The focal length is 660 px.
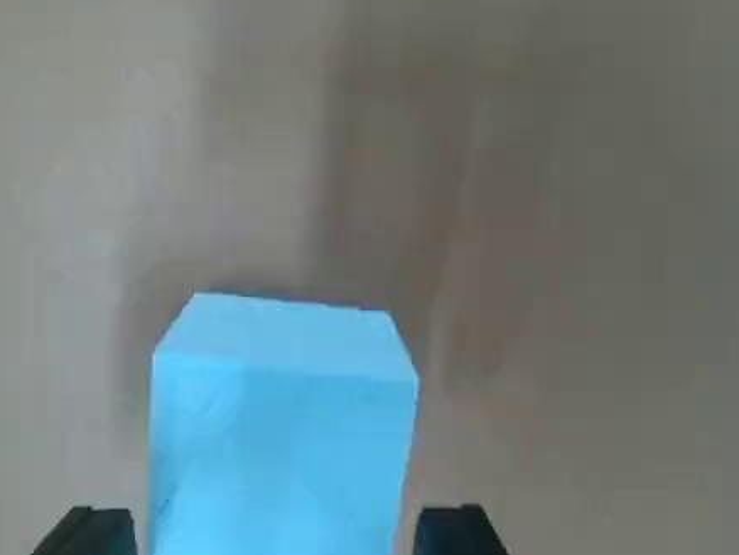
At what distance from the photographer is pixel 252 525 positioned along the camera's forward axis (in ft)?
0.493

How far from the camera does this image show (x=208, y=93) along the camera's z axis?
18.3cm

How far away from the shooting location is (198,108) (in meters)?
0.184

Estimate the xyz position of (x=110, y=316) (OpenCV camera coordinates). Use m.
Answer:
(-0.079, 0.012, 0.193)

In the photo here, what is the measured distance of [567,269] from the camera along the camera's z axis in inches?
8.10

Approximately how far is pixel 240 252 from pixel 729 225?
14.9cm

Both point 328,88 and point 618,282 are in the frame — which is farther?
point 618,282

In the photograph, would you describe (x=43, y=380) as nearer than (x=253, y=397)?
No

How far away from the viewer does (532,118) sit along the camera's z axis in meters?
0.195

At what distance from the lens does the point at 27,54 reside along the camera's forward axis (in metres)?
0.176

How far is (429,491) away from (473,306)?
0.214ft

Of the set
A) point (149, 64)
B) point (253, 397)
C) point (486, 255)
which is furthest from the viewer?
point (486, 255)

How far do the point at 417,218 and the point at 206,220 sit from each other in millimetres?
62

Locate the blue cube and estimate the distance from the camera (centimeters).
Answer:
(280, 446), 14.7 centimeters

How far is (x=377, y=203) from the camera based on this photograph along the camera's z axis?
0.195m

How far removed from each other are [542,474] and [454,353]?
0.054 m

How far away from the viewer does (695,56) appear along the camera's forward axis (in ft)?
0.643

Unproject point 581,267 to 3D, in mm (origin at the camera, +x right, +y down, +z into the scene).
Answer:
(65, -3, 206)
